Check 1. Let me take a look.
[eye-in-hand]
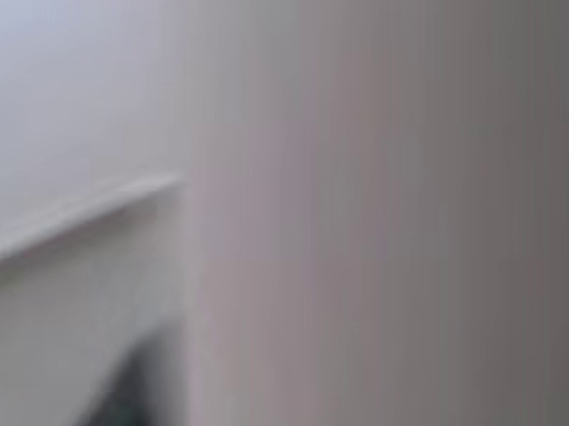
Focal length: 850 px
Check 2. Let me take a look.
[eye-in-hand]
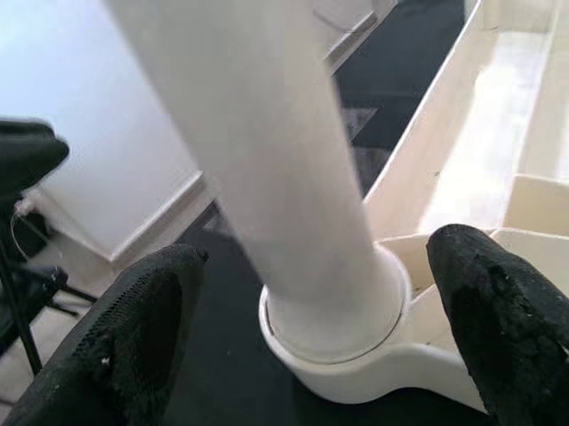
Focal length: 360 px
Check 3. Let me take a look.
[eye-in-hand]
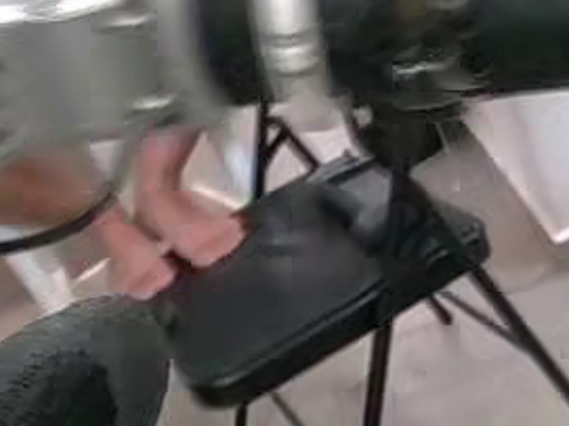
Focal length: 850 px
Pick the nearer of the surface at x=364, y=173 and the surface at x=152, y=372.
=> The surface at x=152, y=372
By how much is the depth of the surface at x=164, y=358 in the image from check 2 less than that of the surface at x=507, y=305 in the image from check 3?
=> 0.890 metres
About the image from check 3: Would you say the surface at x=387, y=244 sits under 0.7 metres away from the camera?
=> No
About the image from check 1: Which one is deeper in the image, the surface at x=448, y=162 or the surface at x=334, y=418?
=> The surface at x=448, y=162
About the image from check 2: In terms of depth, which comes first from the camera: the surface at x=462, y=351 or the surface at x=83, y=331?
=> The surface at x=83, y=331
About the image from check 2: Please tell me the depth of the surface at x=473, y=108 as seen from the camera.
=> ~0.337 metres
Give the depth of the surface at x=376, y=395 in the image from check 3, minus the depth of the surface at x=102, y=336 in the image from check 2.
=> 0.908 metres
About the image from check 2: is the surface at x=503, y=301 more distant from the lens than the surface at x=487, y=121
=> No
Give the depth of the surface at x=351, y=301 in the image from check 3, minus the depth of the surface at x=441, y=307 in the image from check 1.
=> 0.905 metres
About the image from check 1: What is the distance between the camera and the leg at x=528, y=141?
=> ~0.094 metres
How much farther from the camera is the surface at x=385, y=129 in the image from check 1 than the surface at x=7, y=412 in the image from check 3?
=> 0.045 metres
